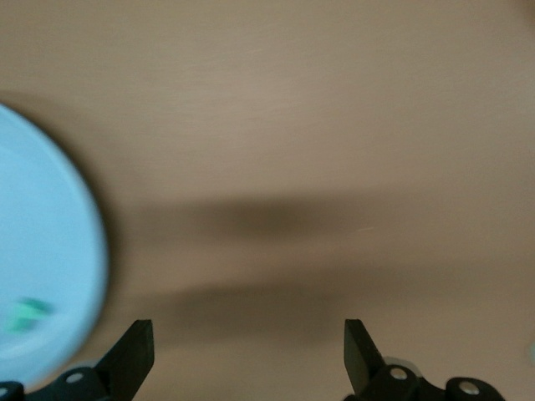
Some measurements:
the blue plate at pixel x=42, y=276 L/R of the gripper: left
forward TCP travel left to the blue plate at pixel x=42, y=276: 50 millimeters
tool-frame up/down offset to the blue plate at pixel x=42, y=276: 9 millimeters up
